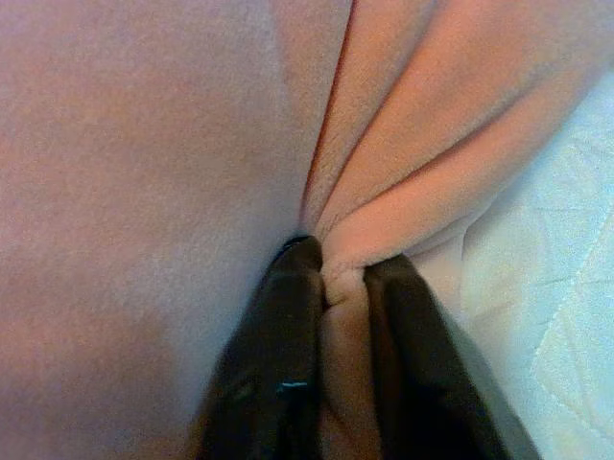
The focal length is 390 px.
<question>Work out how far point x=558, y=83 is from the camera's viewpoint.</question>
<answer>Approximately 8.7 centimeters.</answer>
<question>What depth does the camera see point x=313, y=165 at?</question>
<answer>Approximately 8.7 centimeters.</answer>
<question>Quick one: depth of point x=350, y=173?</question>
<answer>Approximately 8.8 centimeters.</answer>
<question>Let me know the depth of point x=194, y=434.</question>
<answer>Approximately 6.9 centimeters.</answer>
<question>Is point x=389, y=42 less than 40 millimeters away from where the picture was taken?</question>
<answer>No.</answer>
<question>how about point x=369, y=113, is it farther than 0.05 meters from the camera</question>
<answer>Yes.</answer>
